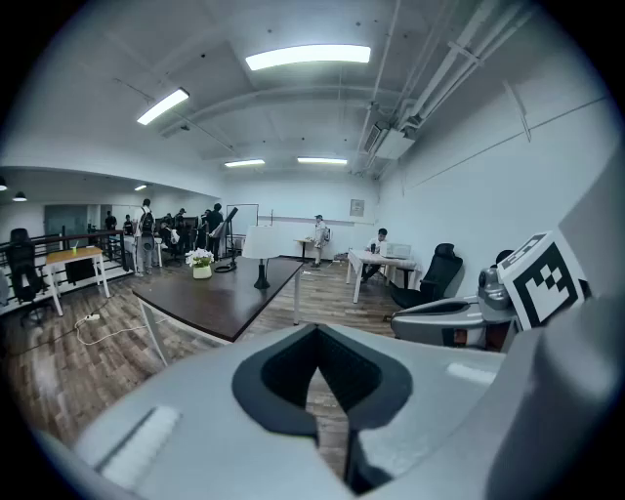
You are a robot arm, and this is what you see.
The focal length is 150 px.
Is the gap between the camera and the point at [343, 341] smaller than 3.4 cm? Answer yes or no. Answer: No
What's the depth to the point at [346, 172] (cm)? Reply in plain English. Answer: From the viewpoint of this photo, the point at [346, 172] is 430.4 cm away.
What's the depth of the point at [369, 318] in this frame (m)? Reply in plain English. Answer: Measured from the camera, the point at [369, 318] is 1.773 m away.
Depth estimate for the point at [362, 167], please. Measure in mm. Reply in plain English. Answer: The point at [362, 167] is at a depth of 3915 mm.
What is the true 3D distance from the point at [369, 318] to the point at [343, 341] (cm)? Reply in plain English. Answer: The 3D distance between the point at [369, 318] and the point at [343, 341] comes to 202.2 cm.
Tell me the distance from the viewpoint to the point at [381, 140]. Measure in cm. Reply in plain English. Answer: The depth of the point at [381, 140] is 214.9 cm.
